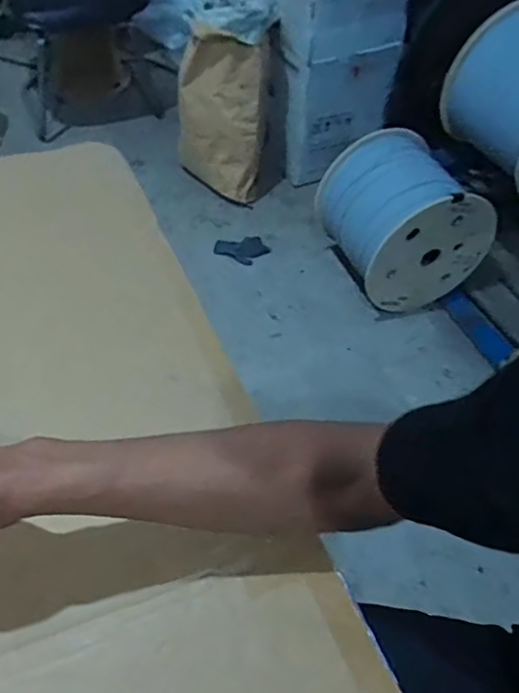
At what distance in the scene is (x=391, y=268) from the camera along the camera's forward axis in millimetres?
1504

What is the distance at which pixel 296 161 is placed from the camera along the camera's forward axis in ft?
6.061

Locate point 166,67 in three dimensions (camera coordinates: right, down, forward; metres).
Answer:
(-0.356, -1.020, 2.232)

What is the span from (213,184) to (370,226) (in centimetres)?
55.7

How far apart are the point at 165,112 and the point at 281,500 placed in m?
2.209

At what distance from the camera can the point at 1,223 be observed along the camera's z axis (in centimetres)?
74.5

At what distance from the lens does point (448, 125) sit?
164.4 centimetres

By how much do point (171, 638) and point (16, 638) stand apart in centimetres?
11.1

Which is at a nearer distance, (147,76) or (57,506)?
(57,506)

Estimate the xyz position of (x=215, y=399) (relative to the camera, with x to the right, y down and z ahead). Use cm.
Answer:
(-4.0, 4.9, 51.7)

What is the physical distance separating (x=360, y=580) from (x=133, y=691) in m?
0.231

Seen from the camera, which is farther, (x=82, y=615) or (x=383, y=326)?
(x=383, y=326)

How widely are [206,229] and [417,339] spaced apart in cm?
69.6

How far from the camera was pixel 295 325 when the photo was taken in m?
1.552

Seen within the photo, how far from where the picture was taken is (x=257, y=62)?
163.8 centimetres

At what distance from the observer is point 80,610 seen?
0.392m

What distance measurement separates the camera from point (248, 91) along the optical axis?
5.543 feet

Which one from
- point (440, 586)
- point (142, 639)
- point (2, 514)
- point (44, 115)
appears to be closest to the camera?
point (2, 514)

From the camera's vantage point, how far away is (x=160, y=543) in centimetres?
43.6

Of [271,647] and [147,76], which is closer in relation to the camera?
[271,647]

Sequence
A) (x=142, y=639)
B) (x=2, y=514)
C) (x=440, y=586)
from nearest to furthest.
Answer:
(x=2, y=514) → (x=142, y=639) → (x=440, y=586)

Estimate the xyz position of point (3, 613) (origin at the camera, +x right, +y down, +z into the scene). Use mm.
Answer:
(-192, 201, 397)

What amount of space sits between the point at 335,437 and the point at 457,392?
1.143 meters
